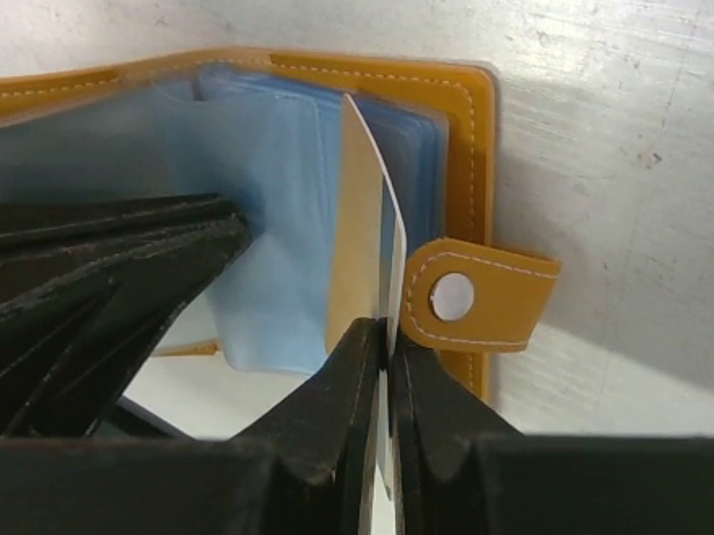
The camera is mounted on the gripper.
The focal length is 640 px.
The estimated depth of point x=249, y=5 from the camera is 15.4 centimetres.
Looking through the camera, point x=355, y=152 is about 14.2 centimetres away.
Of point x=34, y=23 and point x=666, y=348, the one farther from the camera is point x=34, y=23.
Measured in 3D, the distance from point x=319, y=207 to point x=355, y=152 is 2.6 centimetres.
Comparing how far point x=319, y=207 and point x=508, y=332 are from the camera, the farther is point x=319, y=207.
The photo places point x=101, y=291 at a depth of 15.4 centimetres.
